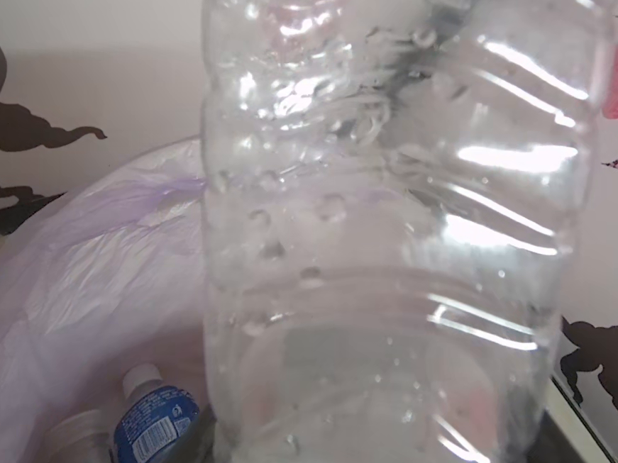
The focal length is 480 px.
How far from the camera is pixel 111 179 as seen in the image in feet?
0.71

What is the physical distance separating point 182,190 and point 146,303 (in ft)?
0.39

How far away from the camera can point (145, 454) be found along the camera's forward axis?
38.3cm

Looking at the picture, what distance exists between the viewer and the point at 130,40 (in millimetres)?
447

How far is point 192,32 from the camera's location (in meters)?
0.48

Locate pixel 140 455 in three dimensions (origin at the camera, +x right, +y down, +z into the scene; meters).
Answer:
(-0.117, 0.146, 0.384)

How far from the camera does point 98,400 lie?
1.379ft

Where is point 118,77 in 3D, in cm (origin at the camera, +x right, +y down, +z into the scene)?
(-18.6, -14.6, 48.0)

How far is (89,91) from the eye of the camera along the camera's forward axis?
0.47 meters

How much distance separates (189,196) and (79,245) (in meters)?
0.07

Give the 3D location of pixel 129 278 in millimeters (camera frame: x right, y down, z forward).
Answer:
(-107, 24, 312)

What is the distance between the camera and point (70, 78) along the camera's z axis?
44.7cm

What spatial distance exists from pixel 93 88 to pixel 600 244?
0.70m

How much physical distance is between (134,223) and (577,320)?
735 mm

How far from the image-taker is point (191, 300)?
38.0 cm

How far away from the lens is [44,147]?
1.625 feet
